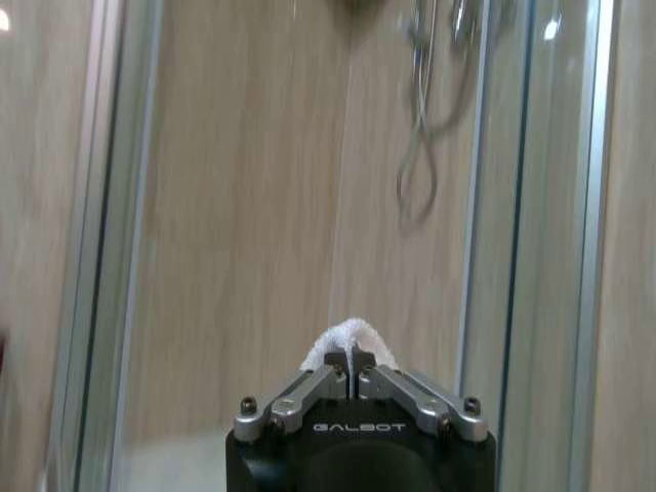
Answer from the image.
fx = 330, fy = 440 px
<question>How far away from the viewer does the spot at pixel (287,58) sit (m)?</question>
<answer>1.217 m.</answer>
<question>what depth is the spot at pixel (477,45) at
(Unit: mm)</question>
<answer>989 mm.</answer>
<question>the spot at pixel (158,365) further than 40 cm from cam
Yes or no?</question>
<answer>Yes.</answer>
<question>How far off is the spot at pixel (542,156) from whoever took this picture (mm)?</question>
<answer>810 mm.</answer>
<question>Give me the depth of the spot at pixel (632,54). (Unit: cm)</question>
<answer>71.0 cm.</answer>
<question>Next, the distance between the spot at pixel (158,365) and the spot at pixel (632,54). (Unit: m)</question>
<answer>1.297 m.</answer>
